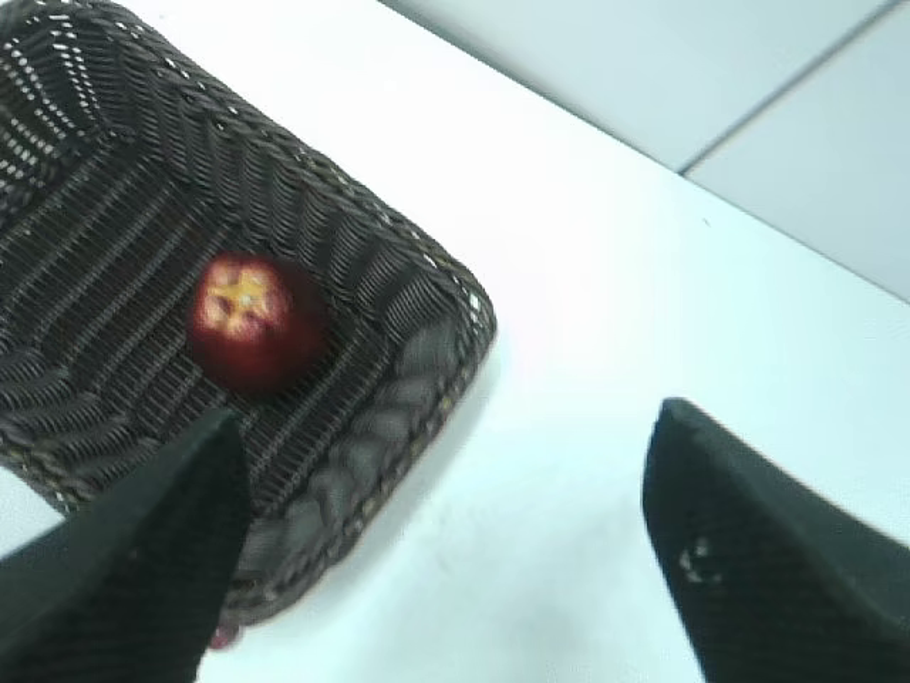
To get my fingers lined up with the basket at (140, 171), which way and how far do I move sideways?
Around 17 centimetres to the left.
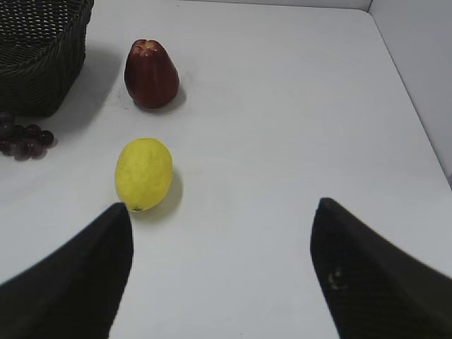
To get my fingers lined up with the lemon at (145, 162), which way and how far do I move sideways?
Around 7 centimetres to the left.
